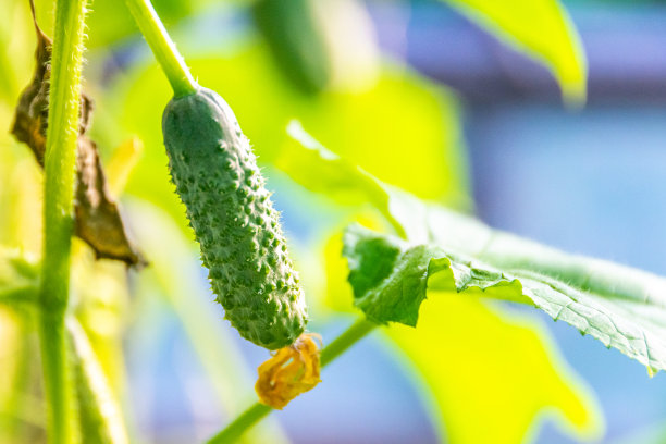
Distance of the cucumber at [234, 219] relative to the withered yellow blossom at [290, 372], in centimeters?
5.4 centimeters
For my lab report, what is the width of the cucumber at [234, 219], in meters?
0.023 meters
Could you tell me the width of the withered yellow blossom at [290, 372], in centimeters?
1.5 centimeters
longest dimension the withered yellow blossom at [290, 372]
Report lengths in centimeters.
2.6 centimeters
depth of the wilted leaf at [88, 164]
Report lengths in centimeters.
38.9 centimeters
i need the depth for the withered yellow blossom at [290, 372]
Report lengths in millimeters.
371 millimeters
